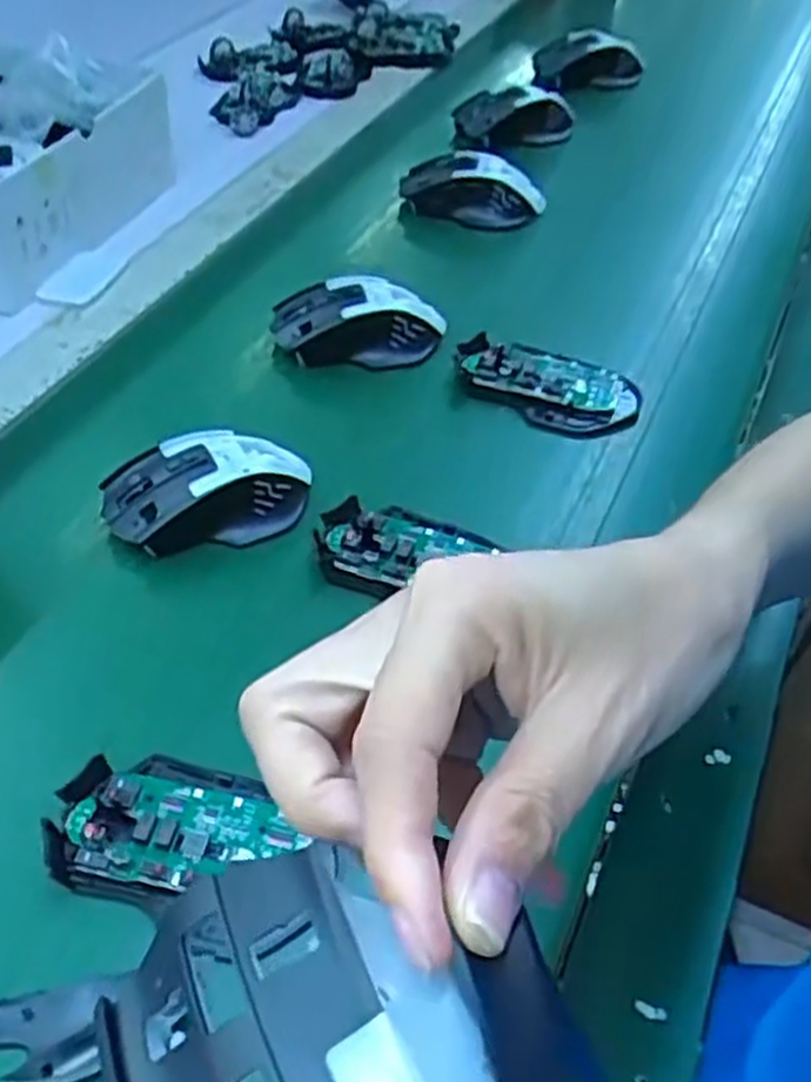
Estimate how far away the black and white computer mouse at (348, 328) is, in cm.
59.4
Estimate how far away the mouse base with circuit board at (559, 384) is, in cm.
56.3
